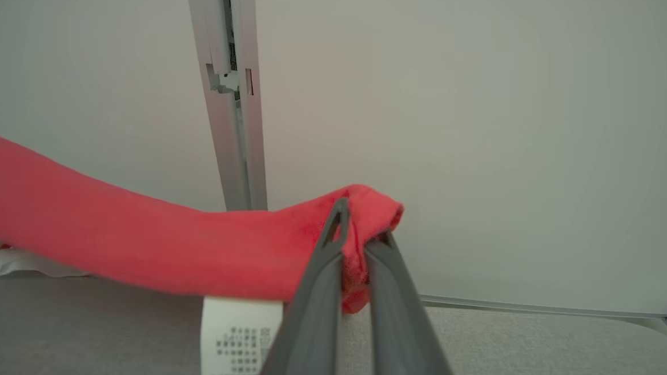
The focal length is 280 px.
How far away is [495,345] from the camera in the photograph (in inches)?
10.16

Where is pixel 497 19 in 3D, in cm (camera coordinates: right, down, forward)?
(20.1, -20.7, 32.9)

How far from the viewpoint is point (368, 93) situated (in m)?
0.388

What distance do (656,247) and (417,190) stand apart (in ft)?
1.588

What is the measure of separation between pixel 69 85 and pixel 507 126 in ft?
2.130

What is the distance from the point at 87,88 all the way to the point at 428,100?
502 millimetres

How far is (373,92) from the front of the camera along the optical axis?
15.21 inches

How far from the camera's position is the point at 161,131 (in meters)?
0.444

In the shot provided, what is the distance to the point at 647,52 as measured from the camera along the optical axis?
1.077 ft

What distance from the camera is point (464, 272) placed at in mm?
546

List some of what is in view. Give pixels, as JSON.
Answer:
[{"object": "white care label", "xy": [239, 341]}, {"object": "bunched red hem", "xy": [151, 241]}, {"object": "metal rail", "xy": [551, 308]}]

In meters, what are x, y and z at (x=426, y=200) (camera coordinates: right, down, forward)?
(0.157, 0.022, 0.468)

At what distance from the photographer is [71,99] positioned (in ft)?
1.405

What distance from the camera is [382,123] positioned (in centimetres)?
40.8

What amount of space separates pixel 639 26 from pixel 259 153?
0.540m

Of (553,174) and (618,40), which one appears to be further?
(553,174)

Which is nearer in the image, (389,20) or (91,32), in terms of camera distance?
(389,20)

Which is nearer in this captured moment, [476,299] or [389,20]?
[389,20]
